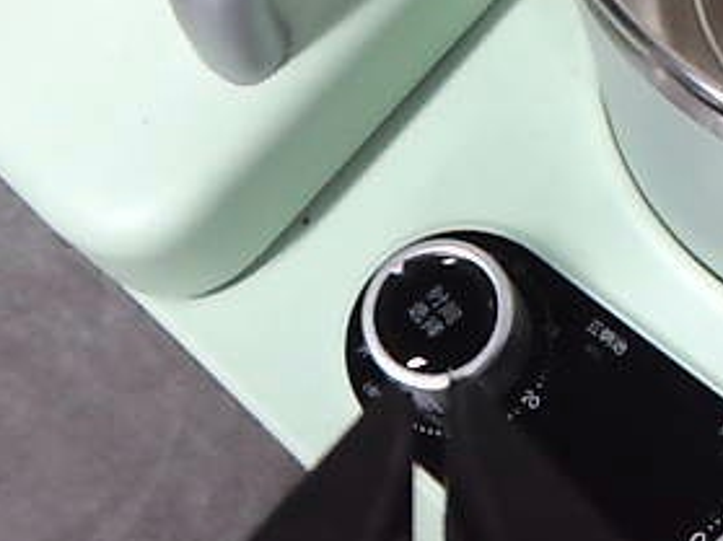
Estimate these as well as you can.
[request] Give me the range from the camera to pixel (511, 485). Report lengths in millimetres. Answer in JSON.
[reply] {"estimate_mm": 98}
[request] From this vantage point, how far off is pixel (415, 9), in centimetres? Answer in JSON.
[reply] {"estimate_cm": 26.3}
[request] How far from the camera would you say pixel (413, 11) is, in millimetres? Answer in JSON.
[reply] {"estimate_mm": 264}
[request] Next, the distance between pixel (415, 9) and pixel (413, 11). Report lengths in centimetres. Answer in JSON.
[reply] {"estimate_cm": 0.1}
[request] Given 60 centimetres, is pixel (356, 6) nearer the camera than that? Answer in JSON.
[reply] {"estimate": true}
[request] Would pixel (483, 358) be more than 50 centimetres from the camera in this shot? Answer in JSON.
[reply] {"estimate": false}
